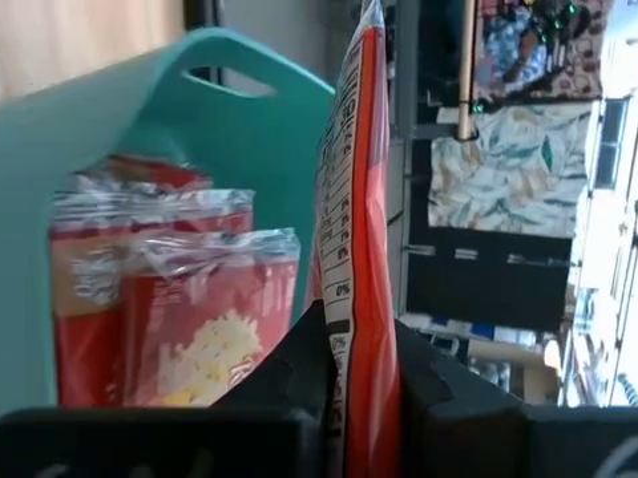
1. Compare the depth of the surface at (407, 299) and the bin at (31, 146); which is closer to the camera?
bin at (31, 146)
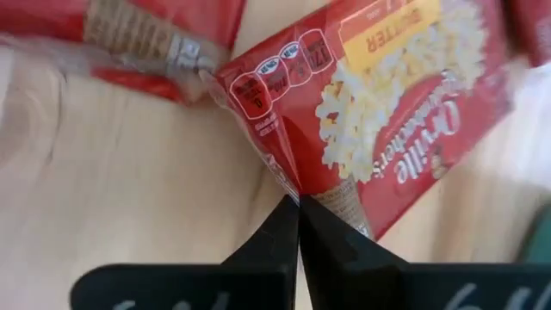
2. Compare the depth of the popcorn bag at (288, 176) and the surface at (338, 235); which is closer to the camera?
surface at (338, 235)
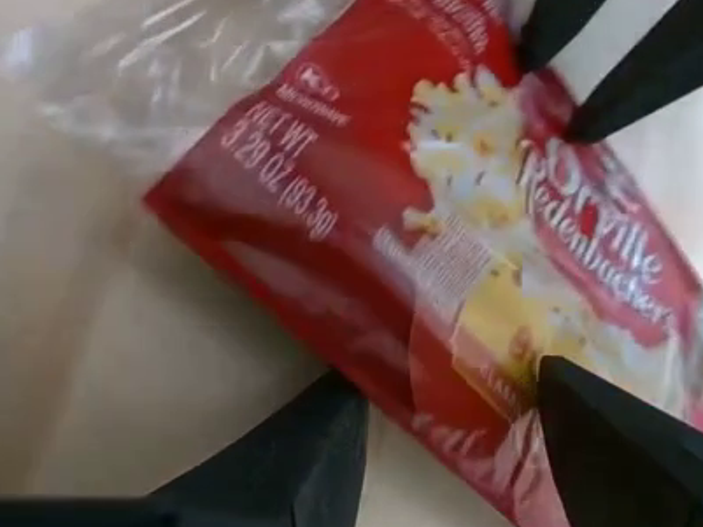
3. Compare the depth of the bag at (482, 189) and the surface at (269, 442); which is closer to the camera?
surface at (269, 442)
